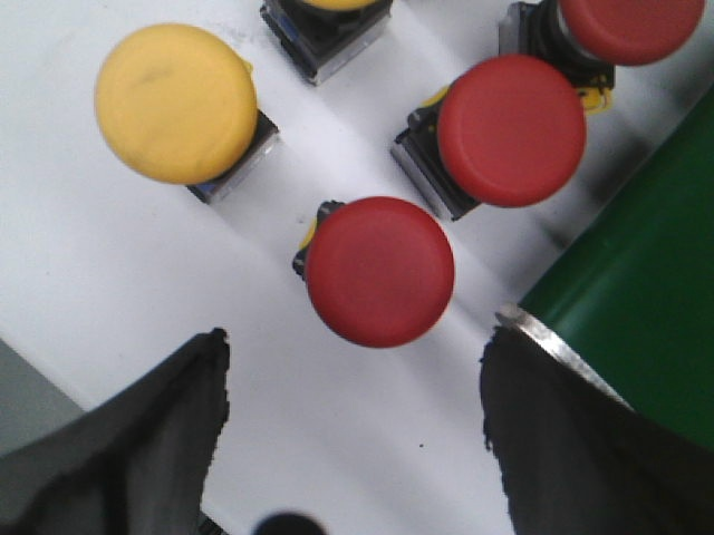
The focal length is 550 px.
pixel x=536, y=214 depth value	8.6 inches.
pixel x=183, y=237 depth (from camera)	8.1 inches.
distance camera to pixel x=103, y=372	8.1 inches.
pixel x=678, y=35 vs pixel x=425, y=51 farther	Pixel x=425, y=51.
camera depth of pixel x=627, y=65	5.7 inches.
